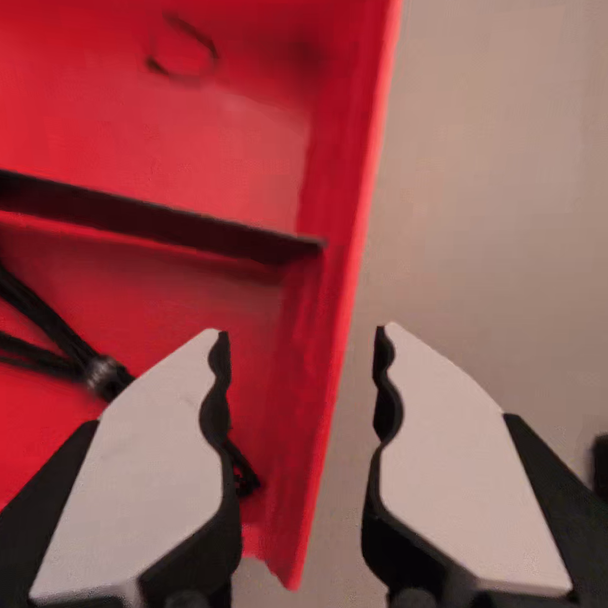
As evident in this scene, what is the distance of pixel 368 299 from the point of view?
277mm

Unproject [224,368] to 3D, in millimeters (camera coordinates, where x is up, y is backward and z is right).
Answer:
(-18, -118, -21)

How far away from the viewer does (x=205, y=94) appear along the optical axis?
0.27 m

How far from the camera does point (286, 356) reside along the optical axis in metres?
0.23

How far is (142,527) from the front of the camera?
2.61 inches

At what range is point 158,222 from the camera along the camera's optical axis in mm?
203

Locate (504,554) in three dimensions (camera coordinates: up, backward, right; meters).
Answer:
(-0.037, -0.062, 0.030)

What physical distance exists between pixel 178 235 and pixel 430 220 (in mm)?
157

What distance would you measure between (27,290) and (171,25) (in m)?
0.17

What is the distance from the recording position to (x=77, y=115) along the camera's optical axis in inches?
10.13

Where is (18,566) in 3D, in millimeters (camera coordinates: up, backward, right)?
(-39, -61, -42)

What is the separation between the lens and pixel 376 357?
0.13 metres

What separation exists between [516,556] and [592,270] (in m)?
0.31

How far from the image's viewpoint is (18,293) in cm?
22.8

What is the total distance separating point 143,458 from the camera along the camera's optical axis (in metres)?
0.08
